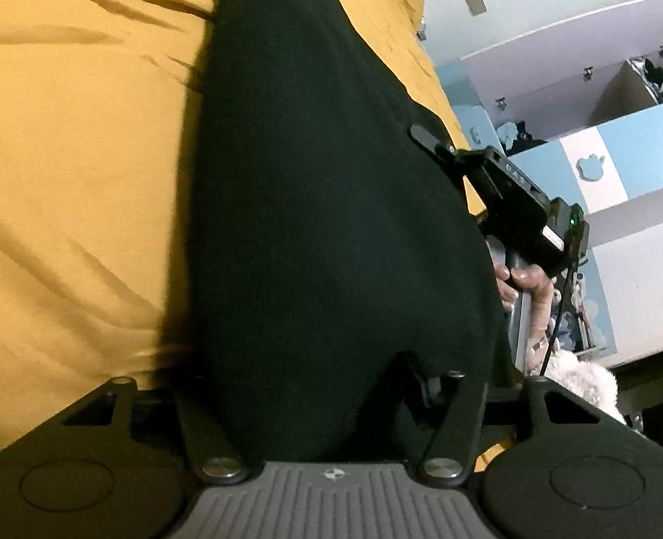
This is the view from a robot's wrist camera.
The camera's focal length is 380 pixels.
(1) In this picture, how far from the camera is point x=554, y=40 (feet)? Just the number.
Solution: 4.6
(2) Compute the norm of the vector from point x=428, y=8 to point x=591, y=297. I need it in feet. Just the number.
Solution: 5.9
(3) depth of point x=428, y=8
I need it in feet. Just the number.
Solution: 5.4
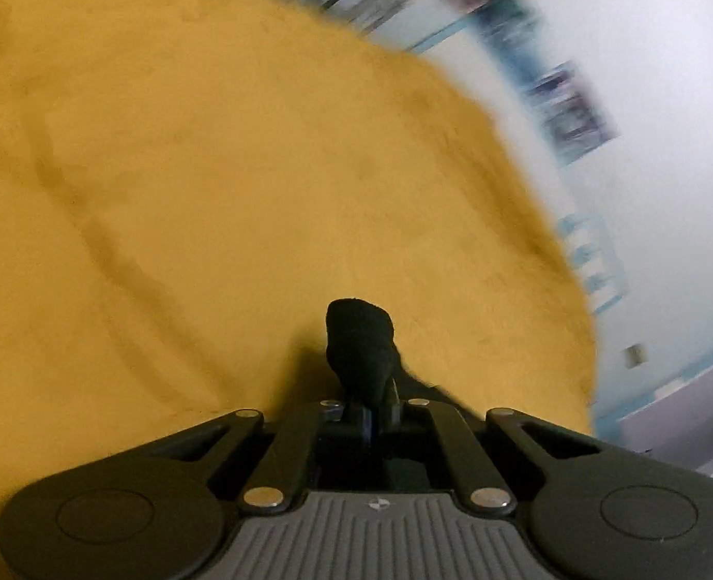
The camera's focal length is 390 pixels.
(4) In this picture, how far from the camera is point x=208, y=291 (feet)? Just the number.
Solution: 0.5
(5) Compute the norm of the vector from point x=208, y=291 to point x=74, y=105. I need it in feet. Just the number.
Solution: 0.3
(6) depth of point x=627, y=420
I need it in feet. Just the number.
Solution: 5.3
